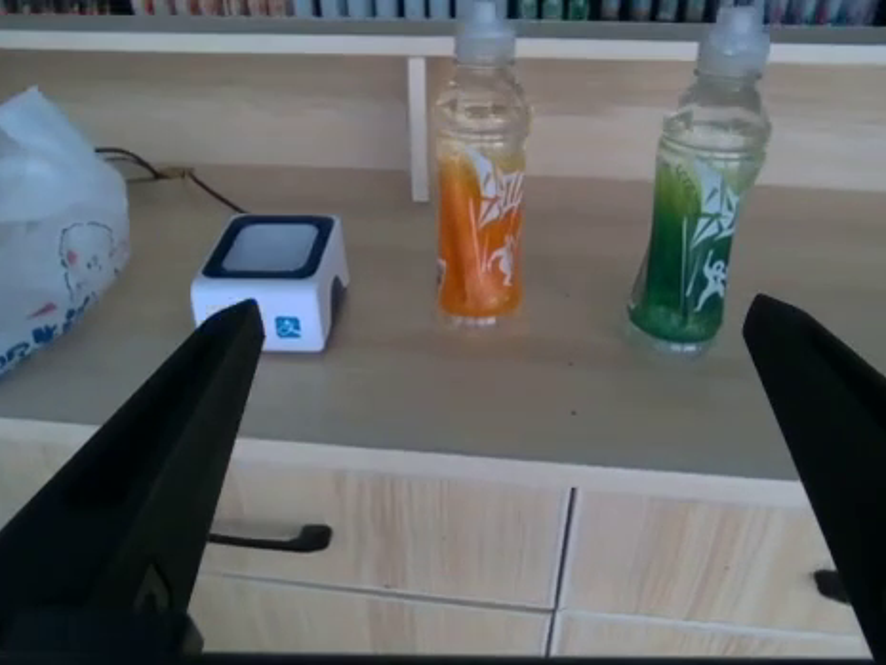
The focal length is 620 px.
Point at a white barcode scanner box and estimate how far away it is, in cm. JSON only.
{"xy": [271, 279], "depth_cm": 37.8}
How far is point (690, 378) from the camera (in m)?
0.409
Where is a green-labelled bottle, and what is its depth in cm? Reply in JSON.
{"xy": [705, 193], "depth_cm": 33.3}
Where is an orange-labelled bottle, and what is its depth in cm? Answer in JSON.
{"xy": [481, 180], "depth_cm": 34.1}
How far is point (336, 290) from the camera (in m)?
0.444
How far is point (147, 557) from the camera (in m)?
0.075
